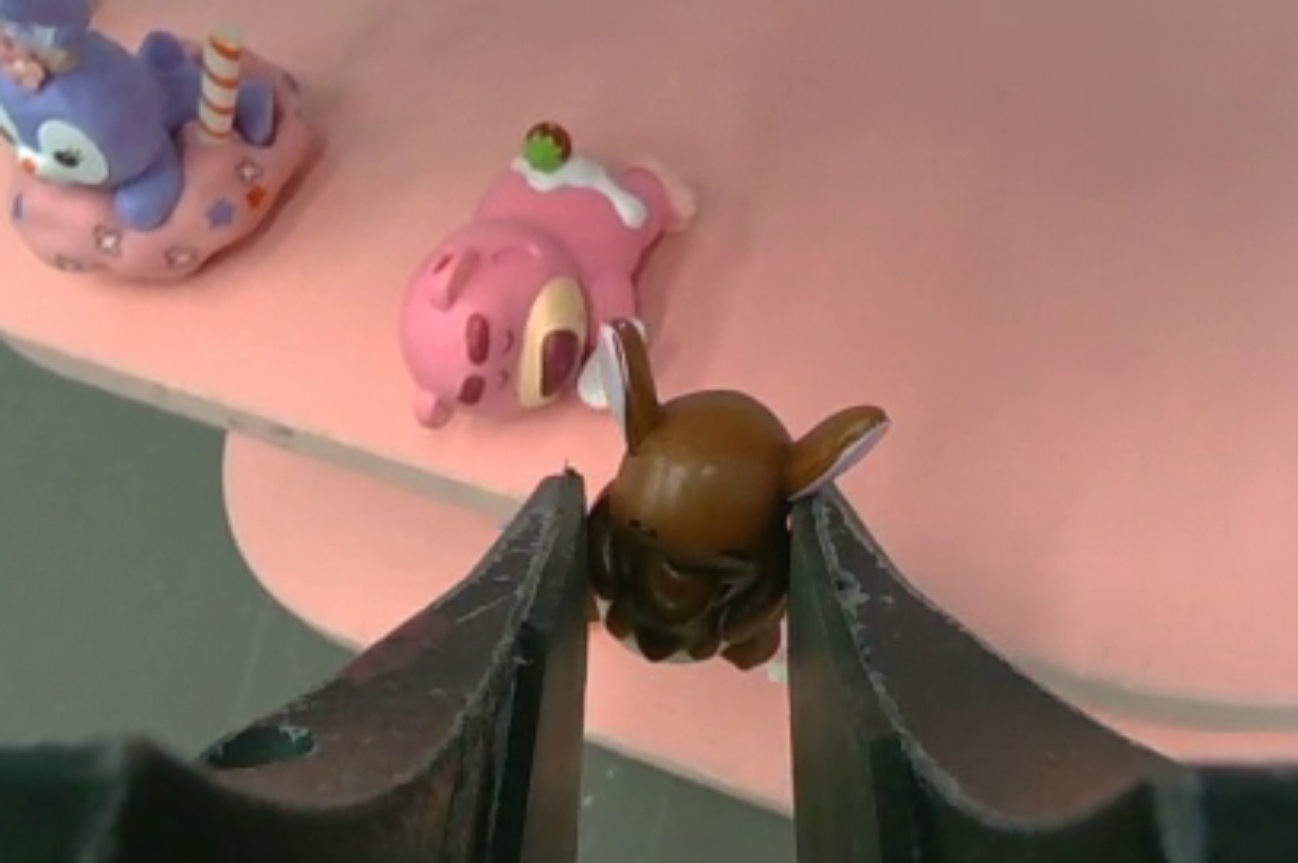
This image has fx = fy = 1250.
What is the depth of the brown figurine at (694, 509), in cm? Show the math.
Actual span ≈ 3.2 cm
Edge pixels: (643, 654), (736, 391)
Span in the image = √((736 - 643)² + (654 - 391)²) = 279 px
Distance = focal length × actual span / span in the image = 1250 × 3.2 / 279 = 14.3 cm
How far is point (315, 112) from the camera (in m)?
0.287
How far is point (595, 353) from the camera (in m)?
0.223
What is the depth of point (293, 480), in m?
0.430
